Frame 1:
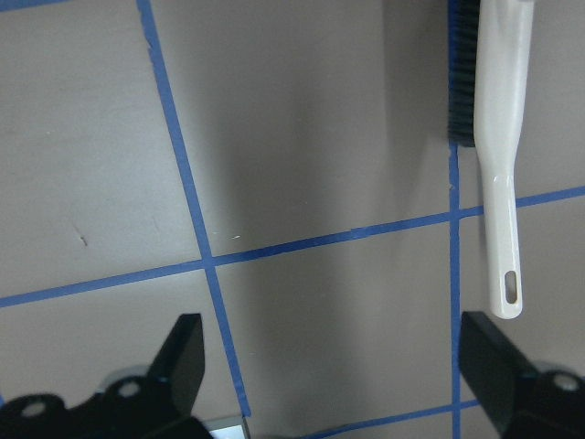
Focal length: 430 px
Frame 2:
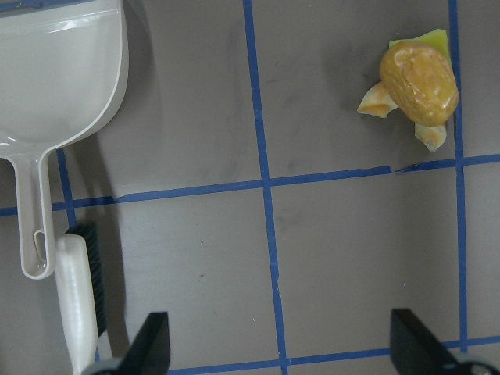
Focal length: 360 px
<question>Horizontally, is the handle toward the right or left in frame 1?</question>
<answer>right</answer>
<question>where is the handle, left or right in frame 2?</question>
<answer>left</answer>
